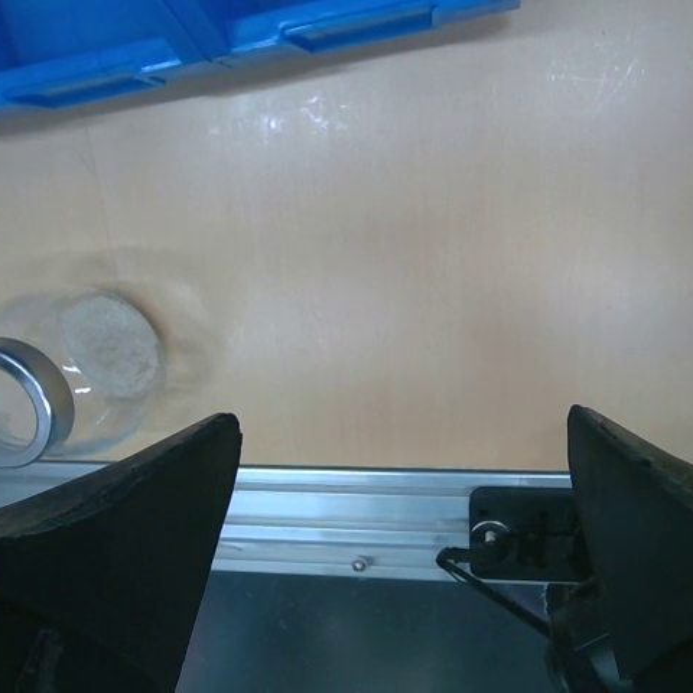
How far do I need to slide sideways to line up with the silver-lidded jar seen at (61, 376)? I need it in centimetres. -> 18.2 left
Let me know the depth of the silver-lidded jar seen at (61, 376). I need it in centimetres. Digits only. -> 29.5
